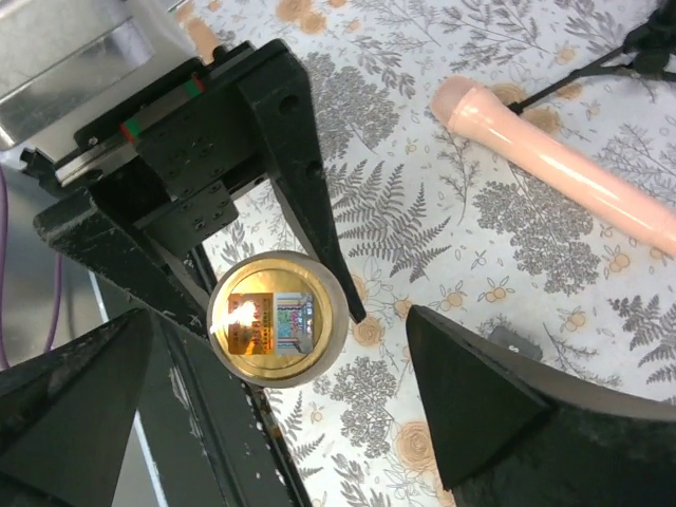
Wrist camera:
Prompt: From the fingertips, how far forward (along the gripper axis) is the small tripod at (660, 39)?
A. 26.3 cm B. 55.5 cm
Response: A

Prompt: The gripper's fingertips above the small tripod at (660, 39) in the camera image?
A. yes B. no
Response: B

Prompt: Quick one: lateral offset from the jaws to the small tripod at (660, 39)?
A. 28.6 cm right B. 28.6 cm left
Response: A

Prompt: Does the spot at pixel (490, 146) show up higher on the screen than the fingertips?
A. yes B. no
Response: A

